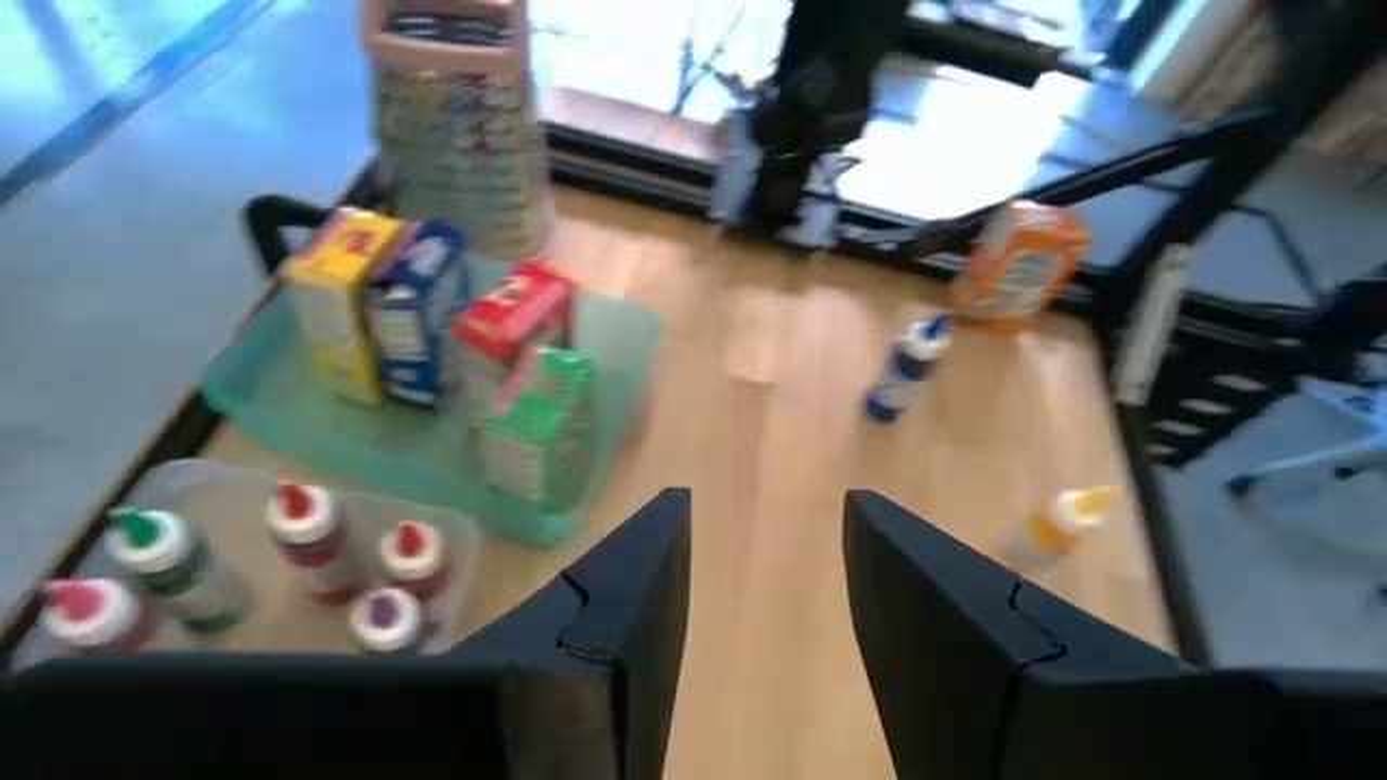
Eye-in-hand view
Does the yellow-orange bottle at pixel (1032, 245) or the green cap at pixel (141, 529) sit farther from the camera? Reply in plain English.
Looks like the yellow-orange bottle.

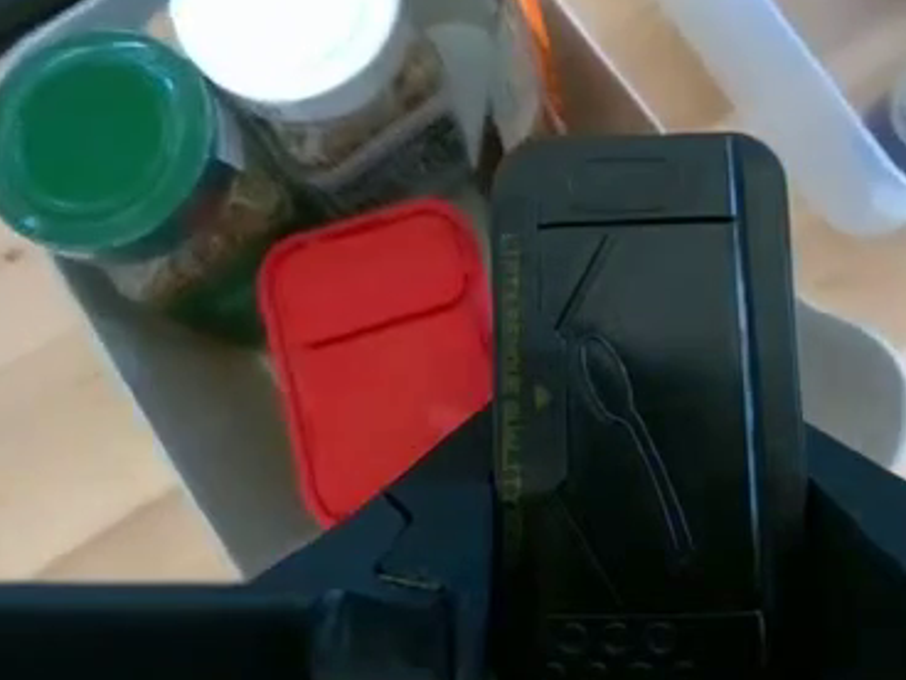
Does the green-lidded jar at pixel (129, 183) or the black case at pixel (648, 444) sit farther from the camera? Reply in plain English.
Looks like the green-lidded jar.

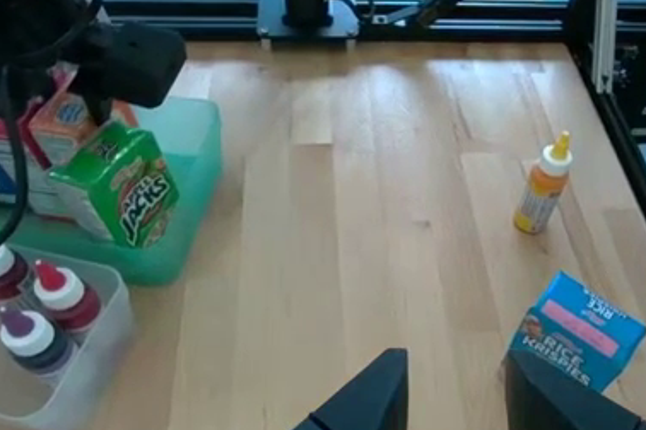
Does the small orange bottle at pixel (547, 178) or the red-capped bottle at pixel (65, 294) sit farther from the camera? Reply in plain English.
Looks like the small orange bottle.

